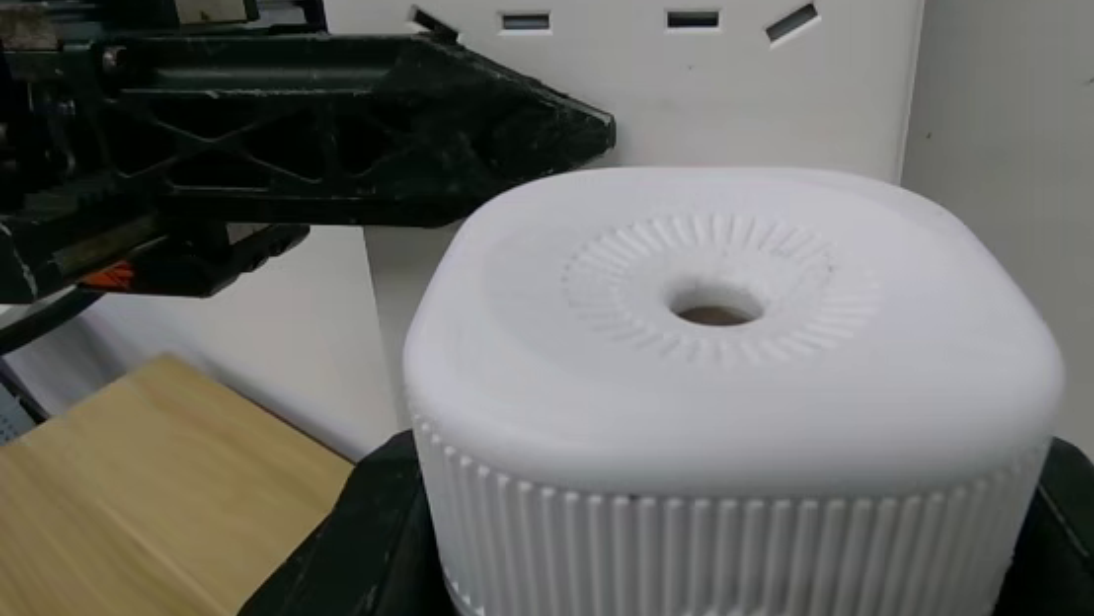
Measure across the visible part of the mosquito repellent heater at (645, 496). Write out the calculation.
Physical size ~ 5.0 cm
Edges: (427, 496), (1031, 496)
Size in the image = 1031 - 427 = 604 px
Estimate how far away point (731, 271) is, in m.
0.077
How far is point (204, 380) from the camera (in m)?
0.528
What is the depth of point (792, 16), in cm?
12.0
